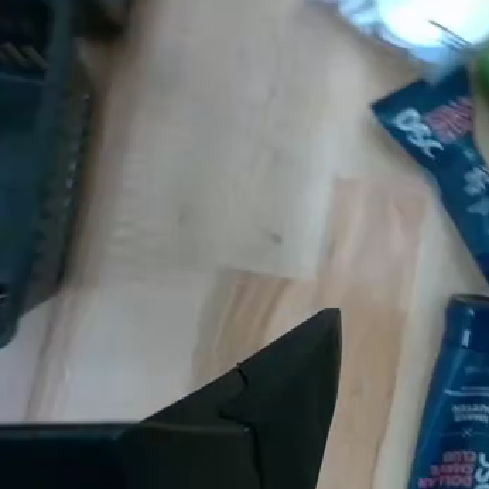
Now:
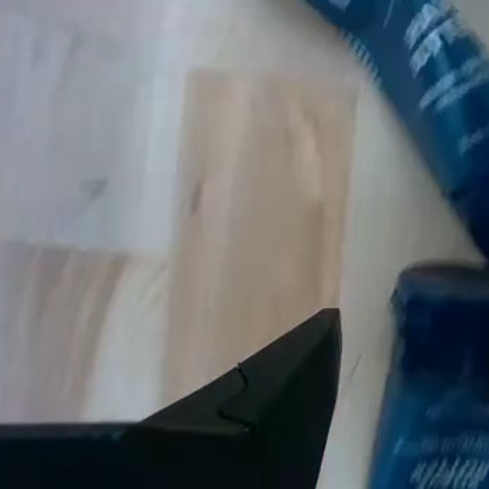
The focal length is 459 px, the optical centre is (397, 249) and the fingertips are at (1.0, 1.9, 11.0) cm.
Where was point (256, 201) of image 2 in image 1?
[366, 253]
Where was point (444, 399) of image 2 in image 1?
[472, 363]
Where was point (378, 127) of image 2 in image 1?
[437, 218]
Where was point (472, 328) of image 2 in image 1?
out of view
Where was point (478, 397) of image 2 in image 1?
out of view
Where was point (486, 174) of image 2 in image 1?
out of view
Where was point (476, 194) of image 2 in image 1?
out of view
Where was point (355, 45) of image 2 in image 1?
[428, 176]
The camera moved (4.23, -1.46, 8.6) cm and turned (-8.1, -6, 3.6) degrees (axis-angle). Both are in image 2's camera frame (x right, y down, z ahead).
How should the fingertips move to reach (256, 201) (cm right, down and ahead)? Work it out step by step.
Match in image 1: (366, 253)
Lens distortion: small
Corrected for the turn = (366, 253) rotated by (8.1, 6, -3.6) degrees = (412, 188)
Disparity in x = 412 − 256 = 156 px
Pixels from centre = 412 − 397 = 15 px
Depth = (focal length × move right − pixels from centre × move ahead) ÷ disparity = (459 × 4.23 − 15 × 8.6) ÷ 156 = (1941.57 − 129) ÷ 156 = 1812.57 ÷ 156 = 11.6 cm
Right of the camera = (x − centre x) × depth ÷ focal length = (256 − 397) × 11.6 ÷ 459 = -3.6 cm
Down from the camera = (y − centre y) × depth ÷ focal length = (201 − 249) × 11.6 ÷ 459 = -1.2 cm
From the fingertips = (right, down, depth) − fingertips = (-3.6, -1.2, 11.6) − (1.0, 1.9, 11.0) = (-4.6, -3.1, 0.6) cm
Between the fingers? no
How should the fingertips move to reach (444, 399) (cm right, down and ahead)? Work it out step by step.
Match in image 1: (472, 363)
Lens distortion: small
Corrected for the turn = (472, 363) rotated by (8.1, 6, -3.6) degrees = (525, 291)
Disparity in y = 291 − 399 = -108 px
Pixels from centre = 291 − 249 = 42 px
Depth = (focal length × move down − pixels from centre × move ahead) ÷ disparity = (459 × (-1.46) − 42 × 8.6) ÷ (-108) = (-670.14 − 361.2) ÷ (-108) = -1031.34 ÷ (-108) = 9.5 cm
Right of the camera = (x − centre x) × depth ÷ focal length = (444 − 397) × 9.5 ÷ 459 = 1.0 cm
Down from the camera = (y − centre y) × depth ÷ focal length = (399 − 249) × 9.5 ÷ 459 = 3.1 cm
From the fingertips = (right, down, depth) − fingertips = (1.0, 3.1, 9.5) − (1.0, 1.9, 11.0) = (0.0, 1.2, -1.5) cm
Between the fingers? yes
